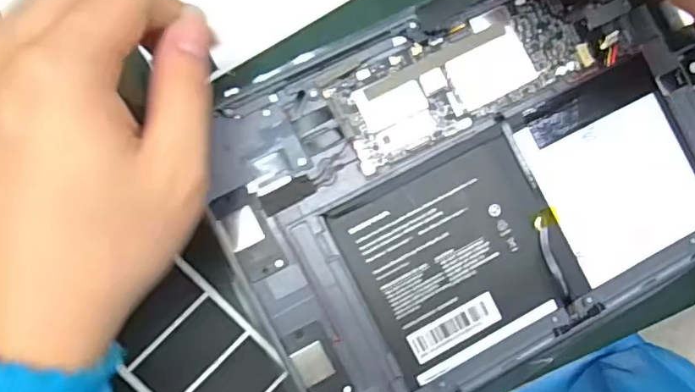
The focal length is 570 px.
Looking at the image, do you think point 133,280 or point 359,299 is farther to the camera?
point 359,299

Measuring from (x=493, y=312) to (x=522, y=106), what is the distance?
99 mm

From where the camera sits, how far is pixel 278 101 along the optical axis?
0.263m

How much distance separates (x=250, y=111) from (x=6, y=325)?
12.5 centimetres

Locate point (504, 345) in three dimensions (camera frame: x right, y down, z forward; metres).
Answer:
(0.073, 0.070, 0.255)

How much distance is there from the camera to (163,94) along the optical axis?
0.665 feet

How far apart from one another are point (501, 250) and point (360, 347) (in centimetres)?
7.9

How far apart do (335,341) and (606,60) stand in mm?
187

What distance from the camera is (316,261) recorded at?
260mm

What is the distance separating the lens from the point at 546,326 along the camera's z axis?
256mm

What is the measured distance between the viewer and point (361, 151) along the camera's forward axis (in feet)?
0.860

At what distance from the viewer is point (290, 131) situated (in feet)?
0.862

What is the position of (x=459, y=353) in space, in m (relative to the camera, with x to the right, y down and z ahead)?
(0.052, 0.073, 0.255)

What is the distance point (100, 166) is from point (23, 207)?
0.023 m

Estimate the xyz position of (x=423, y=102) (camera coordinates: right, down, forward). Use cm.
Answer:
(3.6, -4.3, 26.4)

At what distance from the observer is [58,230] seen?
183mm

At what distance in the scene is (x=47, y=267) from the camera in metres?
0.183

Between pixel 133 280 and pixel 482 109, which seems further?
pixel 482 109

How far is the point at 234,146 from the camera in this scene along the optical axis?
26.2 cm

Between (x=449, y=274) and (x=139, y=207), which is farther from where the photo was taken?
(x=449, y=274)
